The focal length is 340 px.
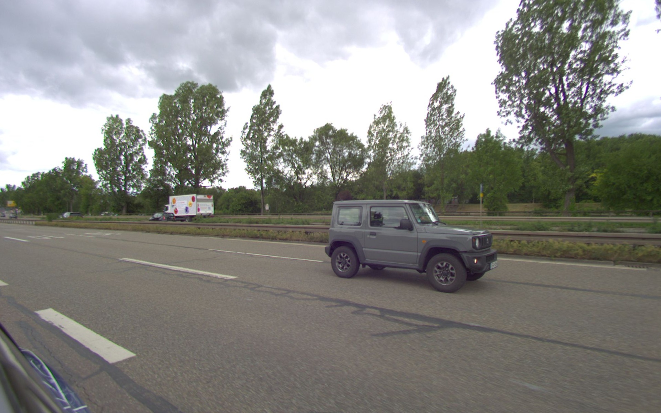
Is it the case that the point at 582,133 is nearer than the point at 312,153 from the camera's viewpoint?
Yes

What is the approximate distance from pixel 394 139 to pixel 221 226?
2612 centimetres

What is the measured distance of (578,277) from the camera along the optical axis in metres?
7.09

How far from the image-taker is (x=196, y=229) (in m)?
21.0

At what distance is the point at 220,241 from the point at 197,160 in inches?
1894

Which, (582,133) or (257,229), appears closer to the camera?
(257,229)

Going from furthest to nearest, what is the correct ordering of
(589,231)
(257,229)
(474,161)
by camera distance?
(474,161) > (257,229) > (589,231)

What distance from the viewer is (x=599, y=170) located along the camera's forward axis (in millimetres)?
31387

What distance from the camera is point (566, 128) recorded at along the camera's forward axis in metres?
28.3

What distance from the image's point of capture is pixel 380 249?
23.9 feet

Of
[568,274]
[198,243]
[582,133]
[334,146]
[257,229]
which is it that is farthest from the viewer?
[334,146]

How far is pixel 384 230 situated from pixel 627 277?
5018mm

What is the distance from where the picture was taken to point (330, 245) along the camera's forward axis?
778 cm

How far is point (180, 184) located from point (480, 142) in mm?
55390

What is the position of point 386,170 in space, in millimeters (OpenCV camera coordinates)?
(7461, -4162, 42137)

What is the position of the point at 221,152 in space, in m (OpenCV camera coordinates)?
(-19.73, -9.71, 65.03)

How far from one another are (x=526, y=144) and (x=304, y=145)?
1080 inches

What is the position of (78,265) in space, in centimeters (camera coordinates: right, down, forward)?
(-654, 156, 910)

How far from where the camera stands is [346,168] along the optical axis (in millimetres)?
42909

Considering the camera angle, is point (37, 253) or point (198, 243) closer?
point (37, 253)

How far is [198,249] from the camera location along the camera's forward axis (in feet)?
43.5

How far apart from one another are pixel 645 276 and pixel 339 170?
35684mm

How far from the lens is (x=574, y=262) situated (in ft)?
29.9
